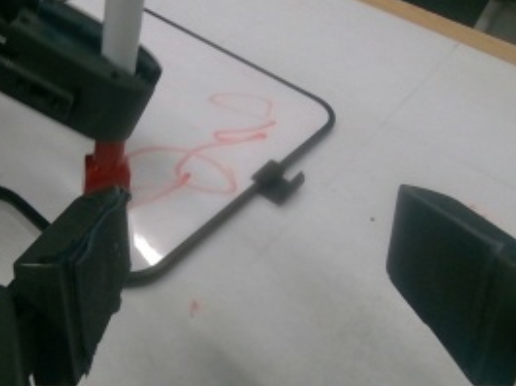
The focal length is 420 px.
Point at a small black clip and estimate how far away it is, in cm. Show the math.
Position in the image: (276, 187)
Edge pixels: (264, 166), (292, 194)
Size in the image = sqrt((292 - 264)^2 + (194 - 166)^2) = 40 px
True size: about 1.8 cm
Depth = focal length * true size / size in the image = 420 * 1.8 / 40 = 18.9 cm
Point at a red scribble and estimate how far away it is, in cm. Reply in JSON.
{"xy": [251, 107], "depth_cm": 23.0}
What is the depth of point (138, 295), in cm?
15.0
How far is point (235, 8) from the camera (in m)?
0.32
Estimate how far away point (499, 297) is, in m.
0.07
